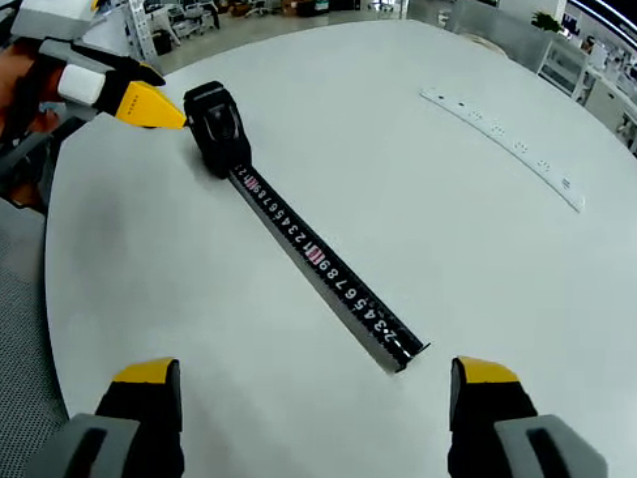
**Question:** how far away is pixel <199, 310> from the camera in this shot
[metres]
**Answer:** 0.195 metres

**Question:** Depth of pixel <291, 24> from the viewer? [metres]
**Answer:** 3.216 metres

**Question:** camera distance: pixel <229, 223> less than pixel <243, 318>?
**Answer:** no

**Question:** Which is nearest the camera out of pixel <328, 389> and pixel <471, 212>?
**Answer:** pixel <328, 389>

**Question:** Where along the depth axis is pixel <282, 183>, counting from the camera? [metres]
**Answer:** 0.265 metres

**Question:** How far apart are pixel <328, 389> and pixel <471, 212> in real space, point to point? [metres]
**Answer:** 0.208 metres

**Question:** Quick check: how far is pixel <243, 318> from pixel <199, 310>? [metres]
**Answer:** 0.037 metres

